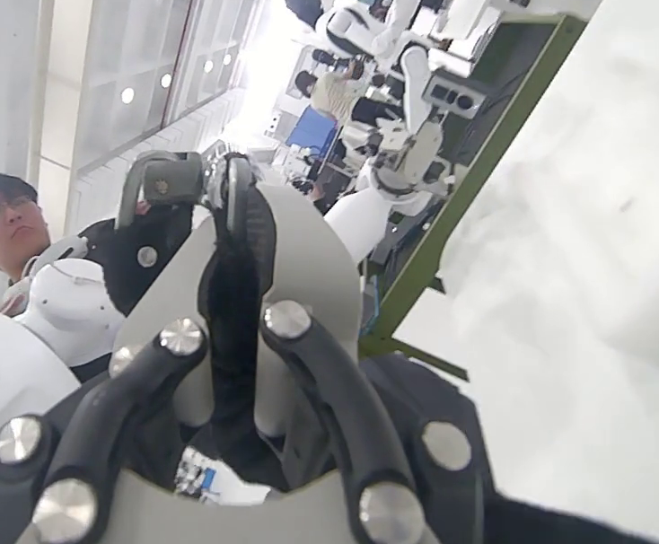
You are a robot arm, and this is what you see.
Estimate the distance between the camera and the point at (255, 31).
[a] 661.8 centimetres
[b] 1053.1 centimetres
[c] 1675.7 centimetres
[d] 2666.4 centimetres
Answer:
[a]
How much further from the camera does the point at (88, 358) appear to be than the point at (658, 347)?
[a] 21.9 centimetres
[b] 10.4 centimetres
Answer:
[a]
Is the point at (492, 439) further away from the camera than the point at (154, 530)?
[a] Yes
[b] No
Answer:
[a]
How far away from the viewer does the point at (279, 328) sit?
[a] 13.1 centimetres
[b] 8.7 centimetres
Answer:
[b]
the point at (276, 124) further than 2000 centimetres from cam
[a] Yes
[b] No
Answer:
[b]
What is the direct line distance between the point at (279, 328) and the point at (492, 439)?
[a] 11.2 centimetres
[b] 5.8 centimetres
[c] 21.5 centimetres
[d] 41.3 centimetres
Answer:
[d]
